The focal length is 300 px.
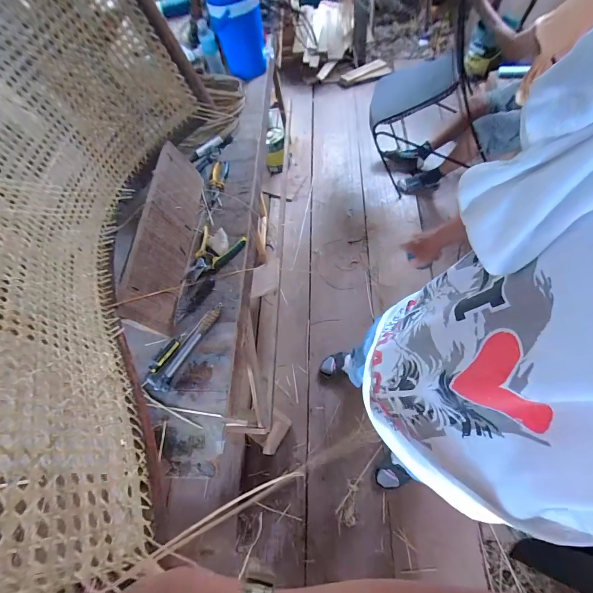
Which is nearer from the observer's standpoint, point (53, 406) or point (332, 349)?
point (53, 406)

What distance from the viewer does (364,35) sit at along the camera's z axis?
1.992 m

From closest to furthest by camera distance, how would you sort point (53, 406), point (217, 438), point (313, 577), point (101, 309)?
point (53, 406)
point (101, 309)
point (217, 438)
point (313, 577)

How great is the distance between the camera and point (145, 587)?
24.5 cm

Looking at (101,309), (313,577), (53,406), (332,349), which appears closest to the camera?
(53,406)

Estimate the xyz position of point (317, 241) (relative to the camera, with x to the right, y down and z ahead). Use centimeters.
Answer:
(11.0, -28.8, 159.7)

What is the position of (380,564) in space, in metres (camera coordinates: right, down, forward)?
(0.290, 0.921, 1.042)

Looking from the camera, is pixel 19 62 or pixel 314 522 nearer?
pixel 19 62

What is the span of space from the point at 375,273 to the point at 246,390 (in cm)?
85.0

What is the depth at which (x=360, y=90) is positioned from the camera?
6.020 ft

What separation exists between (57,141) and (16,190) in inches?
6.92

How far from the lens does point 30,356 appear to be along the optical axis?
362 millimetres

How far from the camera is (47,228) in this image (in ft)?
1.772

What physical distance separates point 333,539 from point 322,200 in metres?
1.504

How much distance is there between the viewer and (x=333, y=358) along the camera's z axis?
4.387 ft

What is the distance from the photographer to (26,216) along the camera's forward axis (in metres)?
0.507

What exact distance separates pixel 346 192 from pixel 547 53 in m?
0.915

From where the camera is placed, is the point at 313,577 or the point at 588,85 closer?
the point at 588,85

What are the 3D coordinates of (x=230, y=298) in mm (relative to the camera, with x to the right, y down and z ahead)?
(-166, 6, 761)

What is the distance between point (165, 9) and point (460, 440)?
234.2 cm

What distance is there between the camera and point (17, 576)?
0.238 m

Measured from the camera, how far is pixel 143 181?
833 mm

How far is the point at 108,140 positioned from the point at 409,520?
4.952ft
